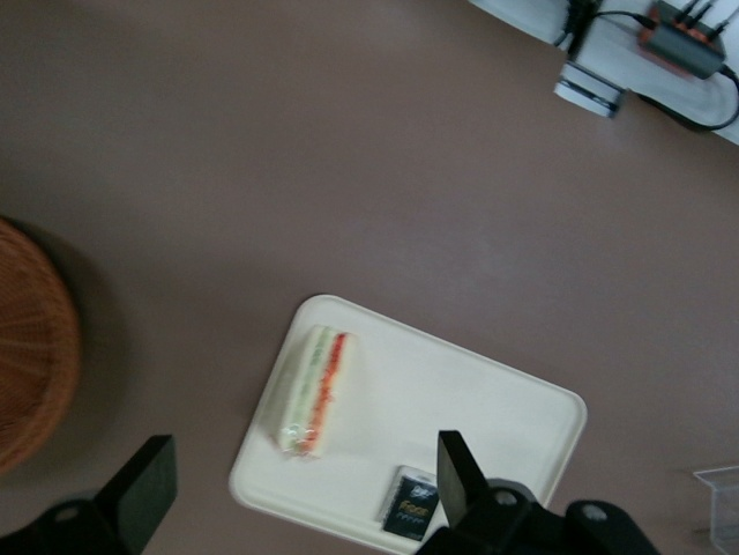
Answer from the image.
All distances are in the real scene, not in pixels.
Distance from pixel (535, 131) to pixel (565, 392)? 12.6 inches.
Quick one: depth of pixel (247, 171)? 19.6 inches.
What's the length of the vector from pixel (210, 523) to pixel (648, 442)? 21.9 inches.
